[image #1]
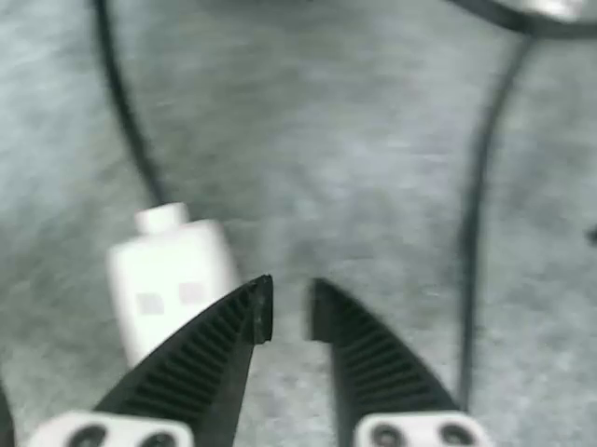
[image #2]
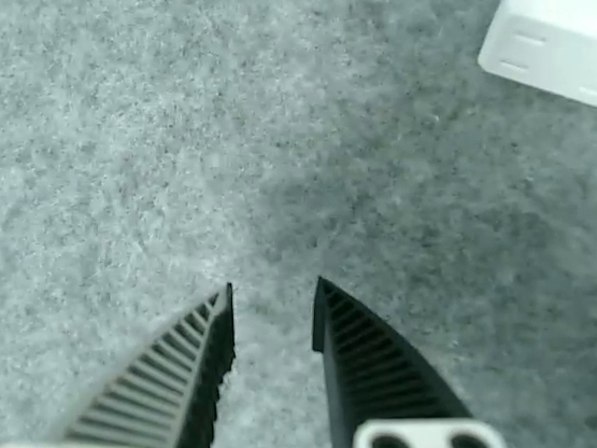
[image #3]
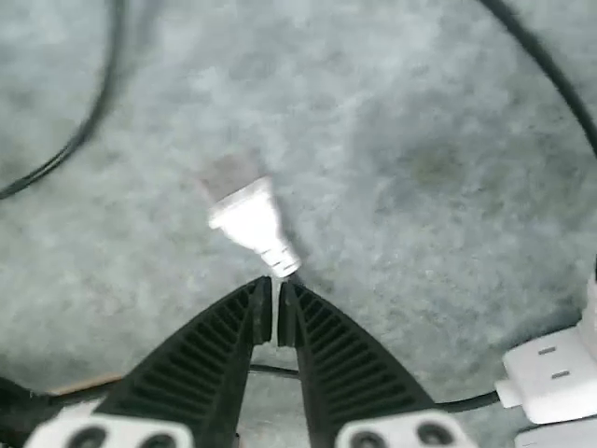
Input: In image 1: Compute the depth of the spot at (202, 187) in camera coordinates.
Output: ~5.0 inches
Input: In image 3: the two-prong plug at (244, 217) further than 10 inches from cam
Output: no
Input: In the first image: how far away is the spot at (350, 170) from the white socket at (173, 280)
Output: ~2.6 inches
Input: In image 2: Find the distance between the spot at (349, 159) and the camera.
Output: ~5.6 inches
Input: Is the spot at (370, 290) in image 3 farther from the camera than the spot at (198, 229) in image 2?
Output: yes
